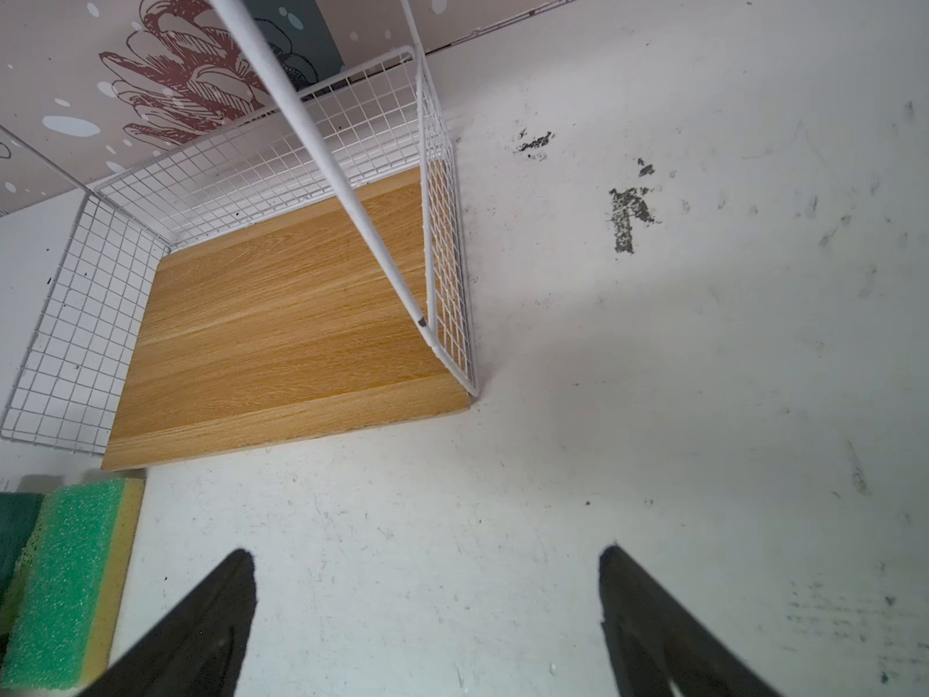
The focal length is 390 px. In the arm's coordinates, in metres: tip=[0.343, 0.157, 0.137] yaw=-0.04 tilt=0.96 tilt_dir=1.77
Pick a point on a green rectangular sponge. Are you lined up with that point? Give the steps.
Green rectangular sponge: at (58, 651)
Where the gripper would land, going straight down: (501, 555)
Error right in the picture ≈ -0.283 m
Error up in the picture ≈ -0.050 m
Picture right, in the arm's axes = (cos(yaw), sin(yaw)) = (cos(-0.04), sin(-0.04)) = (0.999, -0.040)
Picture up, in the arm's axes = (-sin(yaw), cos(yaw)) = (0.040, 0.999)
Move = error right × picture right + error up × picture up = -0.283 × (0.999, -0.040) + (-0.050) × (0.040, 0.999) = (-0.285, -0.039) m
New position = tip + move = (0.343, 0.157) + (-0.285, -0.039) = (0.058, 0.118) m
Length of the move = √((-0.285)² + (-0.039)²) = 0.288 m
Lined up (within 0.02 m)? 0.288 ≥ 0.02, so no
